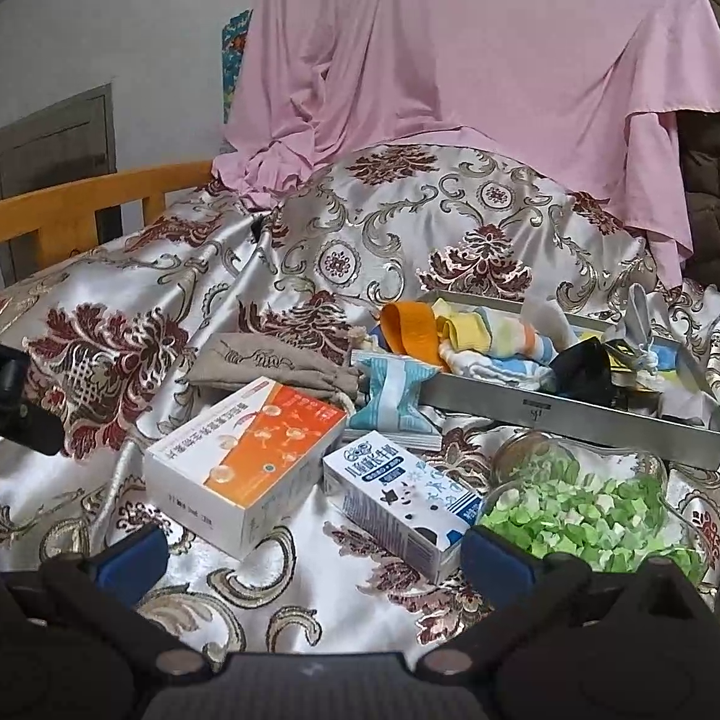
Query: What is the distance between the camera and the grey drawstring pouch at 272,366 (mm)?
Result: Roughly 393mm.
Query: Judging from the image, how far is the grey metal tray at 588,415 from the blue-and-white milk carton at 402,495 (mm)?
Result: Roughly 179mm.
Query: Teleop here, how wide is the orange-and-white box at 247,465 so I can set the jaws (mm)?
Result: Roughly 88mm.
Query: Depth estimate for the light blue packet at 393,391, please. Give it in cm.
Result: Roughly 33.4cm.
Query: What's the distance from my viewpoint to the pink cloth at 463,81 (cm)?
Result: Roughly 82.3cm.
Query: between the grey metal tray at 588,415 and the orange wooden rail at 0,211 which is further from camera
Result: The orange wooden rail.
